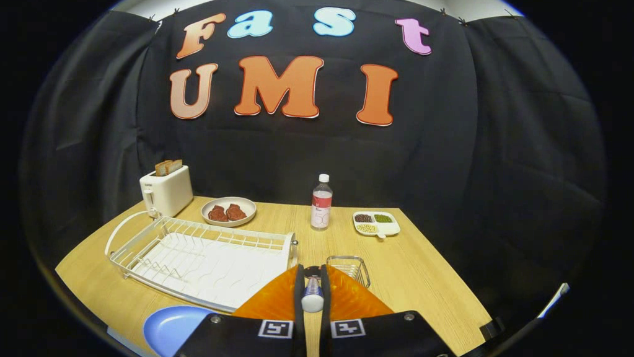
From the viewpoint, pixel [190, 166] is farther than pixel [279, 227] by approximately nineteen centimetres.
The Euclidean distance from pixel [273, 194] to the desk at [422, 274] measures sixty-four centimetres.
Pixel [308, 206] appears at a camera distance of seventy-six centimetres.
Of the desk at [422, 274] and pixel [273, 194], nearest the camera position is the desk at [422, 274].
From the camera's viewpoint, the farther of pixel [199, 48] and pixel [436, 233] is pixel [436, 233].
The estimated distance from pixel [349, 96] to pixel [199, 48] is seventy-three centimetres.
